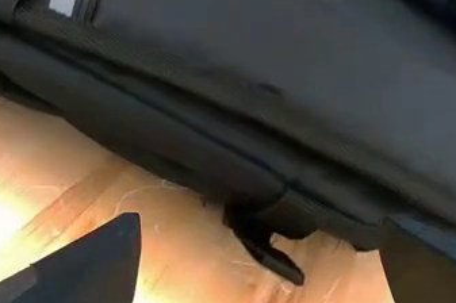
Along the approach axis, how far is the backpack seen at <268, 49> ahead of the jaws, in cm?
~8.7 cm
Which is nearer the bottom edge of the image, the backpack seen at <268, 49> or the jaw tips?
the jaw tips
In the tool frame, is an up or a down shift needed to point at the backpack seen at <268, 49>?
up
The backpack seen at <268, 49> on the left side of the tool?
no
